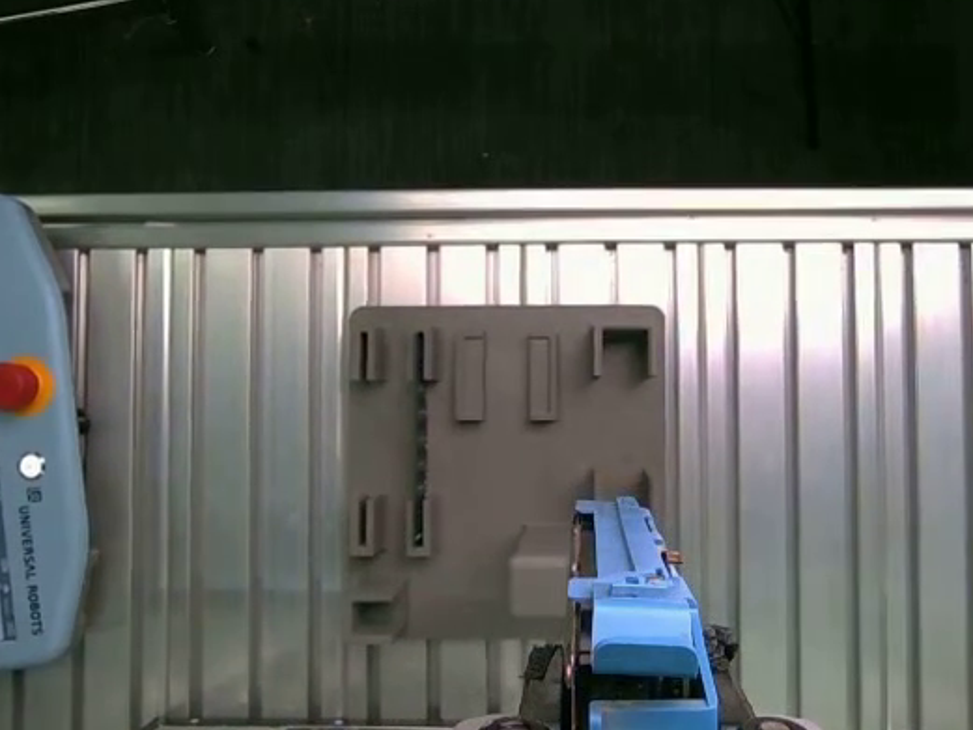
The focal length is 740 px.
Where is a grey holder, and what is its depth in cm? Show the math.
Location: (493, 417)
Opposite edges: (505, 308), (505, 637)
Size in pixels = 637 − 308 = 329 px
Actual size ≈ 21.4 cm
Distance = focal length × actual size ÷ size in pixels = 740 × 21.4 ÷ 329 = 48.1 cm
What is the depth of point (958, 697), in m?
0.488
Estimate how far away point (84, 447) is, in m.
0.489
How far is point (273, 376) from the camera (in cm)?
49.1
